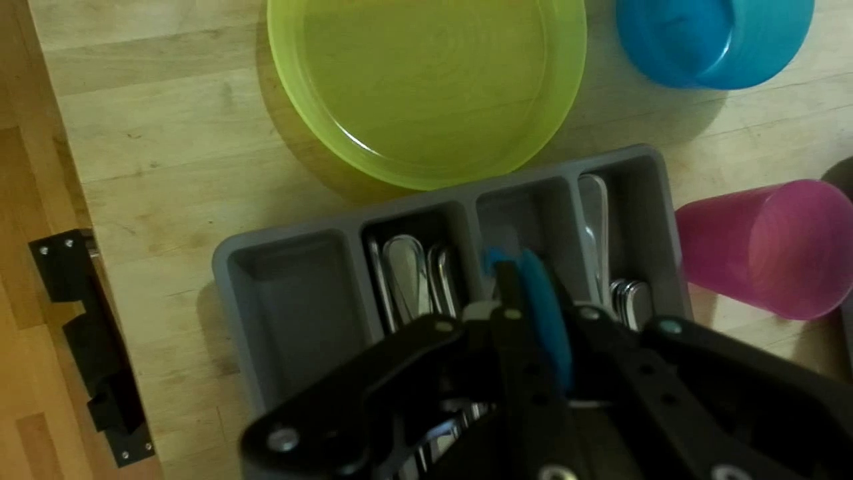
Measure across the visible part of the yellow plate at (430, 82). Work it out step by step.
Actual size: about 16.8 cm
Edges: (288, 95), (575, 95)
Apparent size = 575 - 288 = 287 px
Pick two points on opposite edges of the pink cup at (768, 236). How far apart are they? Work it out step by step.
Actual size: about 7.0 cm
Edges: (760, 188), (782, 316)
Apparent size = sqrt((782 - 760)^2 + (316 - 188)^2) = 130 px
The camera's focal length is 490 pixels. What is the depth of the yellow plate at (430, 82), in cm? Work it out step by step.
Distance = focal length * actual size / apparent size = 490 * 16.8 / 287 = 28.7 cm
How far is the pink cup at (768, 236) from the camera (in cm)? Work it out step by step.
Distance = focal length * actual size / apparent size = 490 * 7.0 / 130 = 26.4 cm
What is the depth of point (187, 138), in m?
0.27
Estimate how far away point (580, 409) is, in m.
0.10
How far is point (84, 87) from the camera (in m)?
0.26
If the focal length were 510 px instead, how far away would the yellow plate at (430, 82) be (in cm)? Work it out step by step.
Distance = focal length * actual size / apparent size = 510 * 16.8 / 287 = 29.9 cm
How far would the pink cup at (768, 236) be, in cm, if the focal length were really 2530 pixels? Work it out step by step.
Distance = focal length * actual size / apparent size = 2530 * 7.0 / 130 = 136.2 cm
